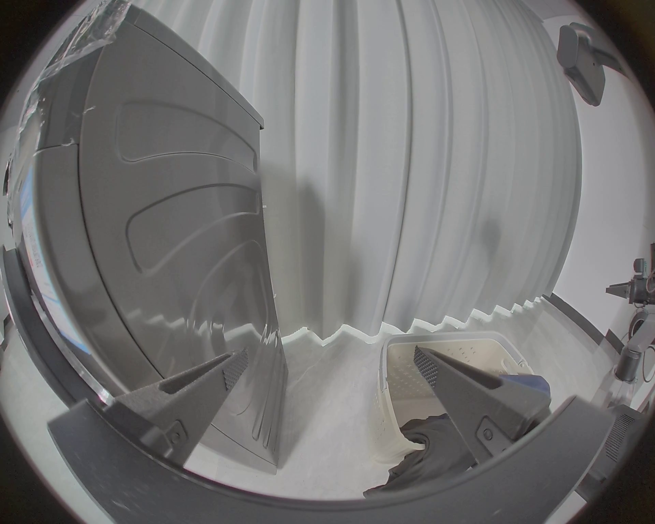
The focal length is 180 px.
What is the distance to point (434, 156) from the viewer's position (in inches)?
19.75

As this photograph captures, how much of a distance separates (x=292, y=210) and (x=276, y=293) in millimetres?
319

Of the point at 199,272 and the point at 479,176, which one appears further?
the point at 479,176

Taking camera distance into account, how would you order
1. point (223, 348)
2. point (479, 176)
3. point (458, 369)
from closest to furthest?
point (458, 369) < point (223, 348) < point (479, 176)

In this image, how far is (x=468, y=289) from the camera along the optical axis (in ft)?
2.513

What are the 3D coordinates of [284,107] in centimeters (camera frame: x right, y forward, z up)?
(-13.3, 44.0, 48.4)

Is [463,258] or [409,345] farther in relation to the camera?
[463,258]

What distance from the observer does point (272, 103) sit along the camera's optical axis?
0.412m

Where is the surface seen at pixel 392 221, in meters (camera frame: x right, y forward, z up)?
(0.221, 0.568, 0.132)

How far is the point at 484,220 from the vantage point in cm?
63.7

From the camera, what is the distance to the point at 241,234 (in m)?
0.270

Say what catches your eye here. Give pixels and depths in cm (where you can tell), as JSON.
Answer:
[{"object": "dark garment", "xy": [430, 451]}, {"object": "basket", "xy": [436, 338], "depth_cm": 38.5}, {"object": "machine", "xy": [171, 238], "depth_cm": 12.0}]

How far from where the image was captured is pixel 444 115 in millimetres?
422

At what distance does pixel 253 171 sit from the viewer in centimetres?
30.7

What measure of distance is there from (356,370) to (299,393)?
241 millimetres

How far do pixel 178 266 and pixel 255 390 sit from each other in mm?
286

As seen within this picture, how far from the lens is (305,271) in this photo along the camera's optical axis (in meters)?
0.677

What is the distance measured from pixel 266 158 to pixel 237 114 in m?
0.281
